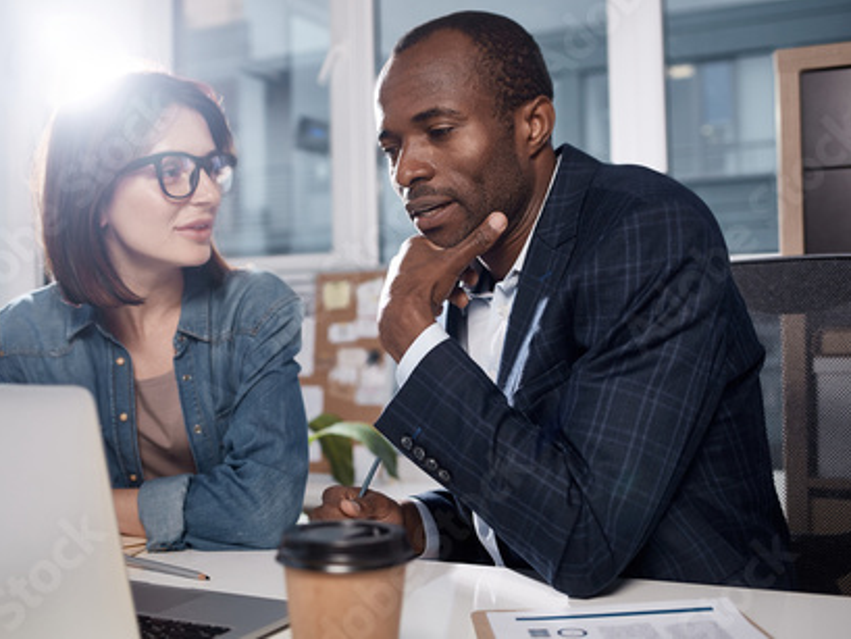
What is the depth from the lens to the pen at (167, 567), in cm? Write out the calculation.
Edges: (125, 559), (209, 579)
Actual size across the view: about 8.9 cm
Size in pixels = sqrt((209 - 125)^2 + (579 - 559)^2) = 86 px
Focal length: about 910 px
Depth = focal length * actual size / size in pixels = 910 * 8.9 / 86 = 94.2 cm
